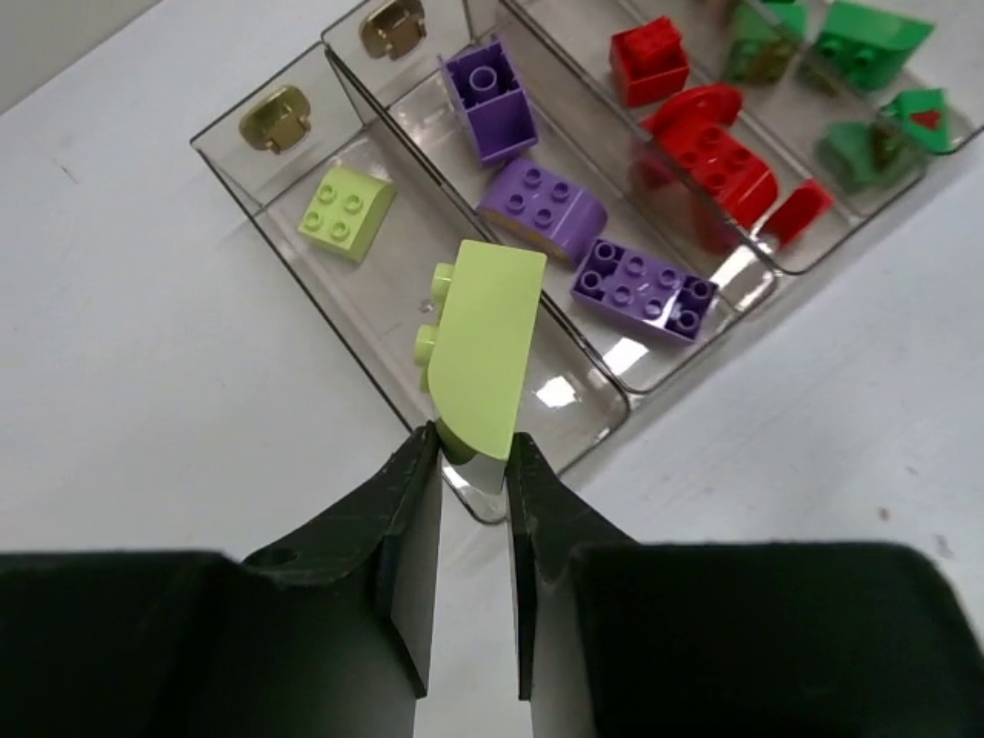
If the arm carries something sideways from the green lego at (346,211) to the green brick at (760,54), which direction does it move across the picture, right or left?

Right.

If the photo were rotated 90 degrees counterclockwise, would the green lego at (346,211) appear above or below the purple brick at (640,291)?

Below.

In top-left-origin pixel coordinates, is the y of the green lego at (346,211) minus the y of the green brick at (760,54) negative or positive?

Positive.

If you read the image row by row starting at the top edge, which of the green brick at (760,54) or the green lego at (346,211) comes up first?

The green brick.

